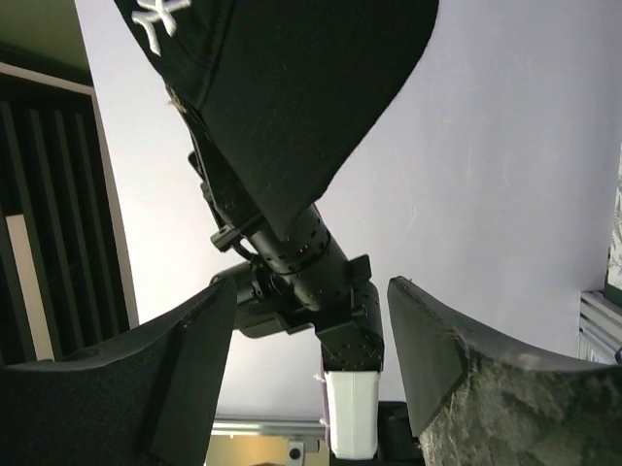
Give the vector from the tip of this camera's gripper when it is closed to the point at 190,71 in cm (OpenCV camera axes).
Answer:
(-5.4, -9.3, 1.9)

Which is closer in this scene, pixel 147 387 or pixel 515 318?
pixel 147 387

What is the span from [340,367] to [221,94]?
0.28m

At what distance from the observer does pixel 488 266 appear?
72.2cm

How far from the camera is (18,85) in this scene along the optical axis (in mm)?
1571

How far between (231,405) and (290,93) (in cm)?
88.4

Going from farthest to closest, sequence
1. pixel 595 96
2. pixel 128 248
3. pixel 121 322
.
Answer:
pixel 121 322
pixel 128 248
pixel 595 96

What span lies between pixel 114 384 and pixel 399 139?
0.69 metres

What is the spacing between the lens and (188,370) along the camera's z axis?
0.10 meters

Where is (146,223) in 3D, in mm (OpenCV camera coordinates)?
(-360, -29, 812)

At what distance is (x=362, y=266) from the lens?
340mm

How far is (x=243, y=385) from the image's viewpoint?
863mm

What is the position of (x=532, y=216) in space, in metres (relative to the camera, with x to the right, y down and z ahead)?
(0.397, -0.039, 0.689)

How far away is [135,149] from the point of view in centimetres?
77.8

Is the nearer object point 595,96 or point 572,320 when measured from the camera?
point 595,96

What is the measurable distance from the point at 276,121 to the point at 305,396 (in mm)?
805

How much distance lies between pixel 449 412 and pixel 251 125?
0.12 m

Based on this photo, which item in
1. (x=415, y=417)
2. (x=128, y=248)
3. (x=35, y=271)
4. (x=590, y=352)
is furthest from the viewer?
(x=35, y=271)

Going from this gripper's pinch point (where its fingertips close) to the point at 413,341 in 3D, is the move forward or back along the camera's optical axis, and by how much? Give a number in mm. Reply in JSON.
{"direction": "back", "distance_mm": 36}

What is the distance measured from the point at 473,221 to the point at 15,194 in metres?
2.07

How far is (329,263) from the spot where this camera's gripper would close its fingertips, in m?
0.15

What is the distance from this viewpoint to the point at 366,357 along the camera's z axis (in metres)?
0.35

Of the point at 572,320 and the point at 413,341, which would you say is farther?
the point at 572,320

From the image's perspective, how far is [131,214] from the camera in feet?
2.67

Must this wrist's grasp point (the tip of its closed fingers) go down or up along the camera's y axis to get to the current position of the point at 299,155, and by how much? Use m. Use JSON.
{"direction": "up", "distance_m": 0.049}

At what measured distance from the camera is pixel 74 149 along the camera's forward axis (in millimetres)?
2206

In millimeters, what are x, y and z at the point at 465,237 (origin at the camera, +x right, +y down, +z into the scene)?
(284, 0, 716)
